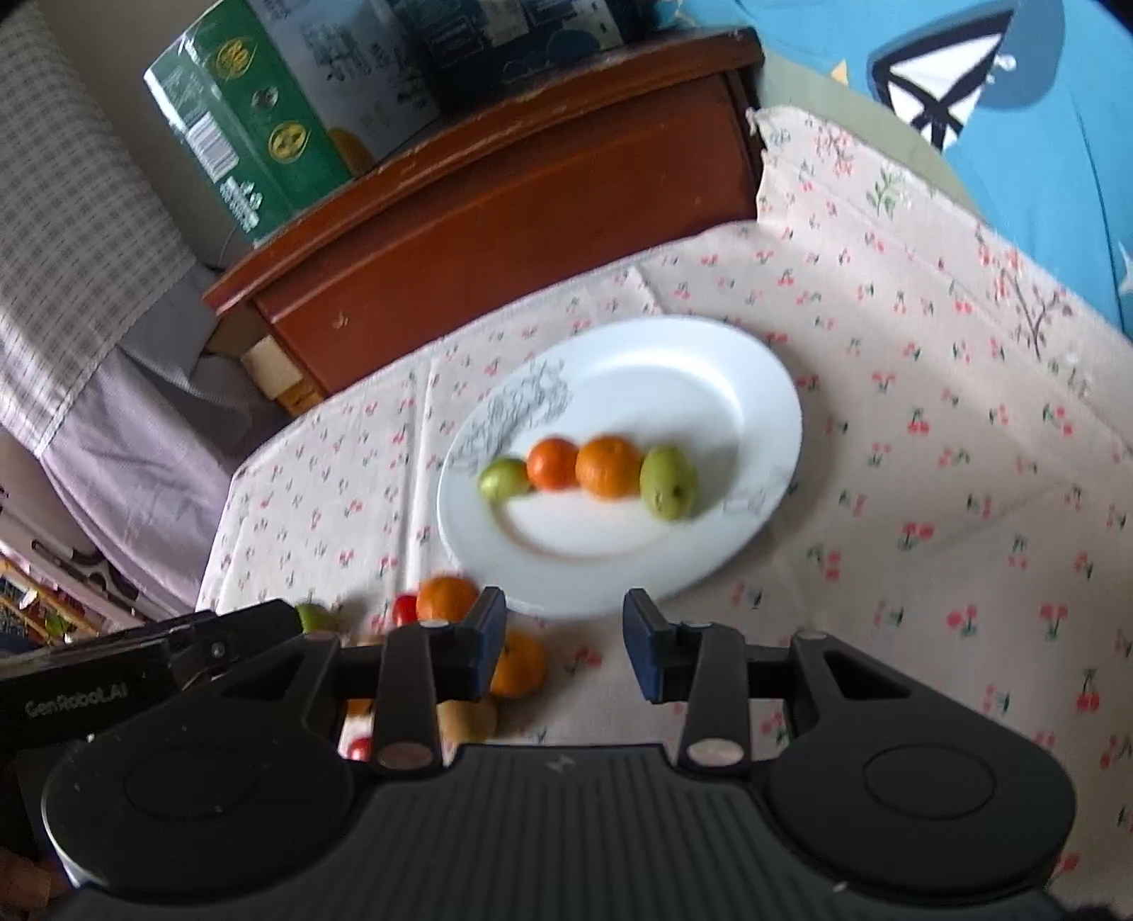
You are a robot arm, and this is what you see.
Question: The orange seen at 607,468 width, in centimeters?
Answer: 3.2

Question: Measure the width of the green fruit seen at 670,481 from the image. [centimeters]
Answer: 2.7

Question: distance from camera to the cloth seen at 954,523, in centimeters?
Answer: 18.0

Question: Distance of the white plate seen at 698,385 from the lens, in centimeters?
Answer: 29.5

